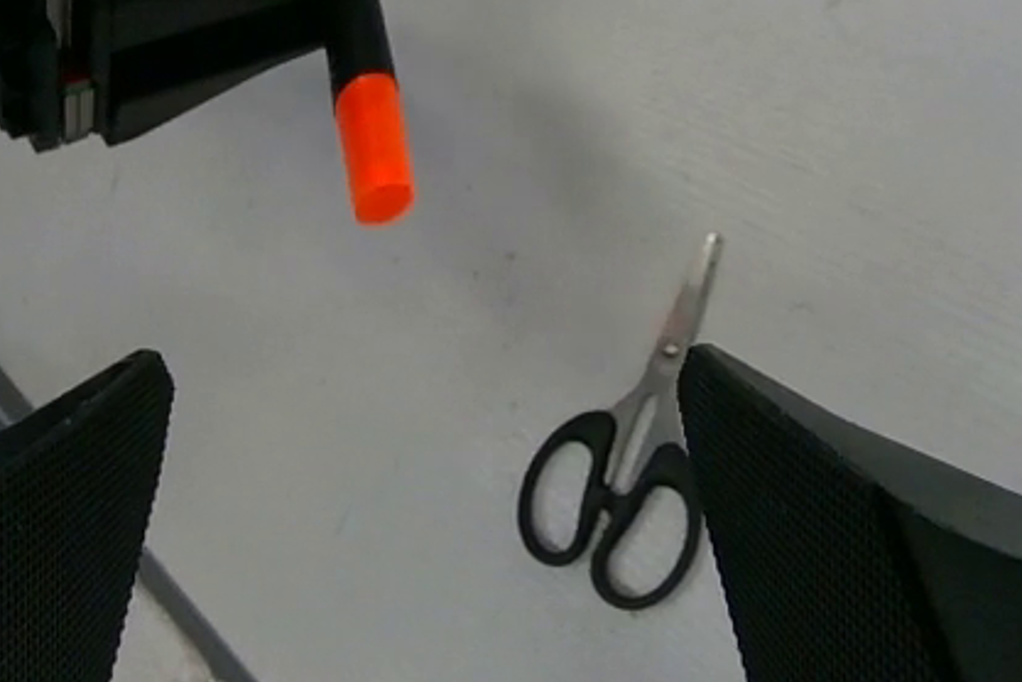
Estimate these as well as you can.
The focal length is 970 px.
**What's the physical length of the orange-capped highlighter @ (x=368, y=106)? (Unit: cm) A rough figure will do.**
~4 centimeters.

**The scissors @ (x=662, y=462) and the orange-capped highlighter @ (x=368, y=106): distance? (Unit: cm) A rough figure will do.**
~14 centimeters.

**Guess how far the scissors is from the lens. (Unit: cm) A rough figure will do.**
~29 centimeters.

**Compute the depth of the orange-capped highlighter @ (x=368, y=106) in camera coordinates. (Unit: cm) A rough figure will do.**
~25 centimeters.

